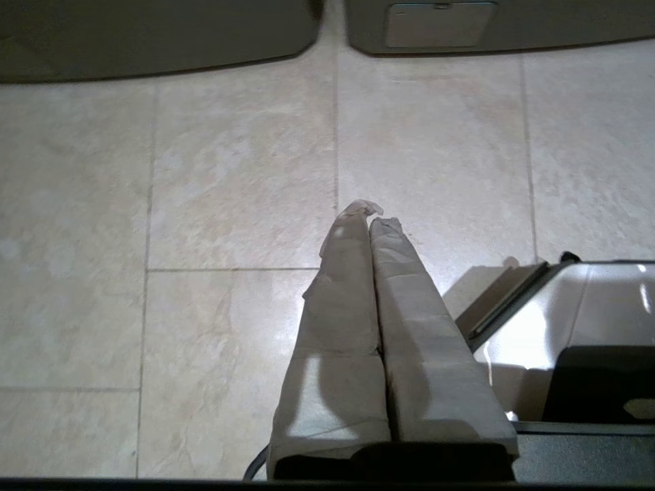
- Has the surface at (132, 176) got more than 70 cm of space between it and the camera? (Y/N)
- Y
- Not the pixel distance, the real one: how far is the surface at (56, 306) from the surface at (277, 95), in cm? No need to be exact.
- 60 cm
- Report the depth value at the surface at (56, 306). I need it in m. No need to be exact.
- 0.86 m
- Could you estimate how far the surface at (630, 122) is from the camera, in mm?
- 792 mm
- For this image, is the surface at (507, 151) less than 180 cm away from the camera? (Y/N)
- Y
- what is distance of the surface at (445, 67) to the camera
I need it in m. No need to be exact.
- 0.83 m
